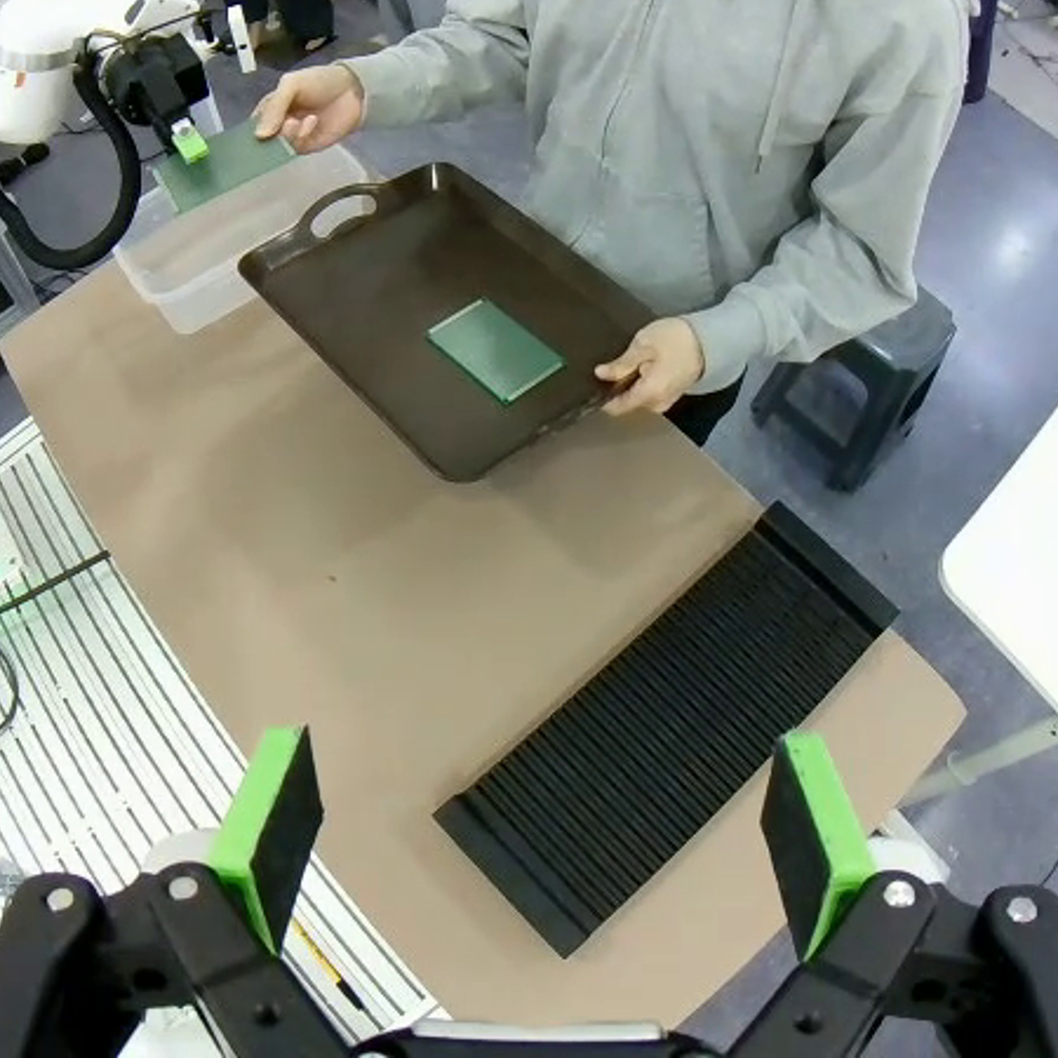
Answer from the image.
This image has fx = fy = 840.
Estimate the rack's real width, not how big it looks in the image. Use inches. 7 inches
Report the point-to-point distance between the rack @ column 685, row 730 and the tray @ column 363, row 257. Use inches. 23 inches
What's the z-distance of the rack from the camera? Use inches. 31 inches
